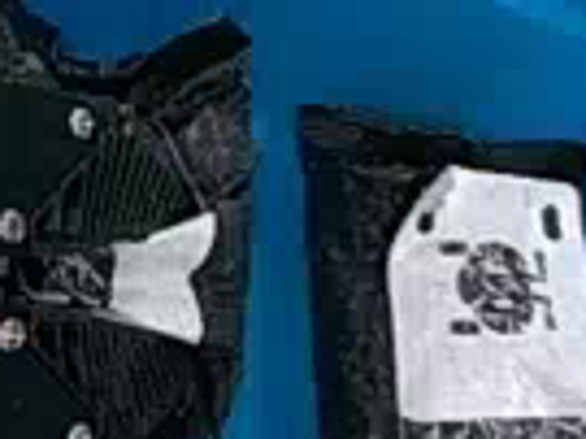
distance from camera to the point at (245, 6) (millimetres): 231
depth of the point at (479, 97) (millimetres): 258
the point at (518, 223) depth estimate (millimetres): 238
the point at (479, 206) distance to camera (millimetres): 238
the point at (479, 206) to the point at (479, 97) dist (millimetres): 36
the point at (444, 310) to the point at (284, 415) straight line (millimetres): 46
